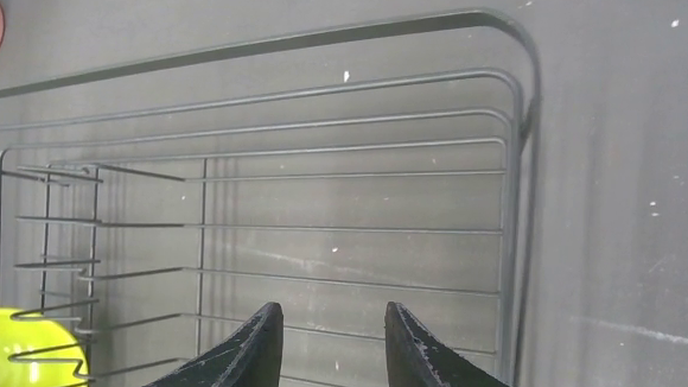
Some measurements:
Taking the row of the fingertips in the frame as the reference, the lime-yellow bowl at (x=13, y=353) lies below it.
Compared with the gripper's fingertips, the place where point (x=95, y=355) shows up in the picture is lower.
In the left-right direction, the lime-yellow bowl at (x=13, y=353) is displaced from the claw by 23.5 centimetres to the left.
